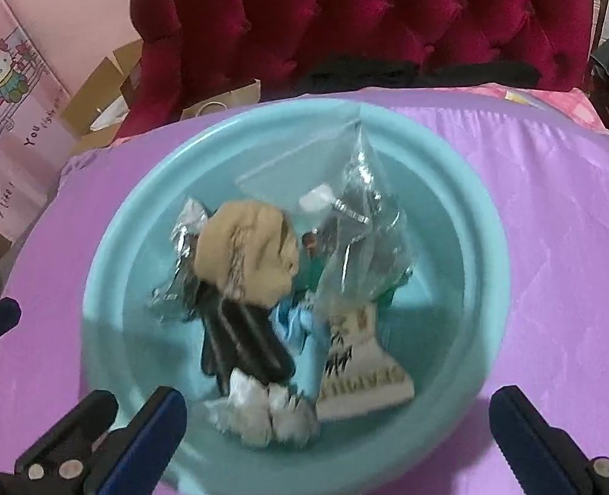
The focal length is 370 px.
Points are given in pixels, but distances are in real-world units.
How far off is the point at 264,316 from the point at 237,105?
75.8 cm

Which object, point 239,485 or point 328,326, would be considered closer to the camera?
point 239,485

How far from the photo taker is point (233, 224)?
226 mm

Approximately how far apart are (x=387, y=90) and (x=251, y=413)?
37.1 cm

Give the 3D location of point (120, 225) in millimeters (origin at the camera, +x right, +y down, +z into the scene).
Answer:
(-141, -20, 257)

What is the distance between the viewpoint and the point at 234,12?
81.2 centimetres

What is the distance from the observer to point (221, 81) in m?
0.964

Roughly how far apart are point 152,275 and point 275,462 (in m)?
0.171

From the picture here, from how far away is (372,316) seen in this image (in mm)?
221

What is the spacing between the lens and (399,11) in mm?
753

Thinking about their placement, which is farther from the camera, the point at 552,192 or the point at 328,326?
the point at 552,192

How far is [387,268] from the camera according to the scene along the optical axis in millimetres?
219

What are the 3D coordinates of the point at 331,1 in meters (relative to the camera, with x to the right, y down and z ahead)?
(0.049, -0.611, 0.763)

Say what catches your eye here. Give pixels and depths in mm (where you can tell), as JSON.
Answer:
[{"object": "printed pouch", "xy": [363, 383], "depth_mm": 194}, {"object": "black glove", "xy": [252, 347], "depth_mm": 255}, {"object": "clear plastic bag", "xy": [366, 227]}, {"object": "crumpled white wad", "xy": [267, 410], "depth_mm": 212}, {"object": "light blue basin", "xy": [120, 239], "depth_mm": 255}, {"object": "tan rolled sock", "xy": [249, 257], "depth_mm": 225}]

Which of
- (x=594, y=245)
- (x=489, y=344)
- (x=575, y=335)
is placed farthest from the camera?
(x=594, y=245)

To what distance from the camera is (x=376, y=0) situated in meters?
0.741

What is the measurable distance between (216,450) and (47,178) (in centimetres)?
135.8

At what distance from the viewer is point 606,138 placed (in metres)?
0.290
